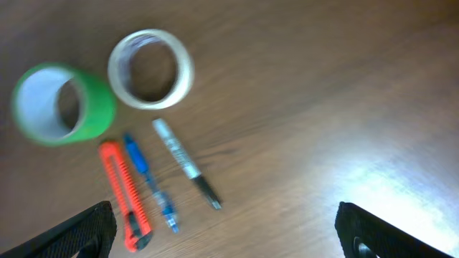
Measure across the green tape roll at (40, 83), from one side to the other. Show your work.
Physical size ≈ 9.0 cm
Opposite edges: (48, 145), (77, 69)
Size in the image = √((77 - 48)² + (145 - 69)²) = 81 px
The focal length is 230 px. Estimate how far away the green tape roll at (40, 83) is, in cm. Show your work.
Distance from the camera = focal length × physical size / size in the image = 230 × 9.0 / 81 = 25.6 cm
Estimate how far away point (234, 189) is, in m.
0.295
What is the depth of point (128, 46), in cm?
27.5
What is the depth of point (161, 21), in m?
0.289
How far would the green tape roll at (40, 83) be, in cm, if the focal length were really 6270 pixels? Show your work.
Distance from the camera = focal length × physical size / size in the image = 6270 × 9.0 / 81 = 696.7 cm
